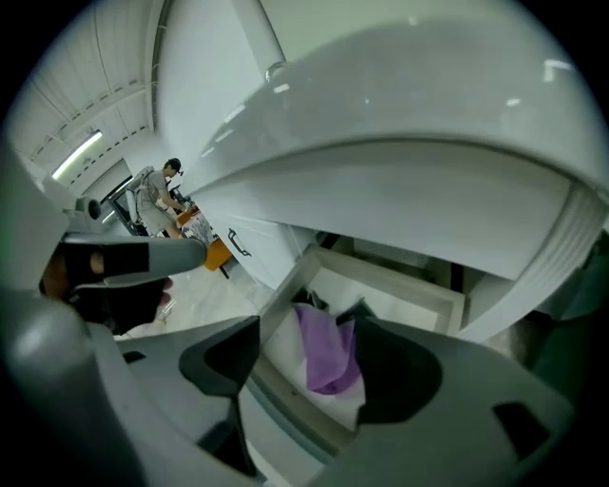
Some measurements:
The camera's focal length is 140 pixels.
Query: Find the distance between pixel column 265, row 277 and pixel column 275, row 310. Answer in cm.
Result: 43.3
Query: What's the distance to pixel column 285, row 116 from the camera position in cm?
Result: 6.1
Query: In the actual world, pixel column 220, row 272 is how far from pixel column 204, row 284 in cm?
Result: 21.8
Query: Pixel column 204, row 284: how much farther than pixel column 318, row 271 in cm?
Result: 92.7
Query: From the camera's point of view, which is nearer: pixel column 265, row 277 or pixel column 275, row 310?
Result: pixel column 275, row 310
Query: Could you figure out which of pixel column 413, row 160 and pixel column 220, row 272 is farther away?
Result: pixel column 220, row 272
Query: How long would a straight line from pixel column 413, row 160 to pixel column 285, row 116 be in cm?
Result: 7.6
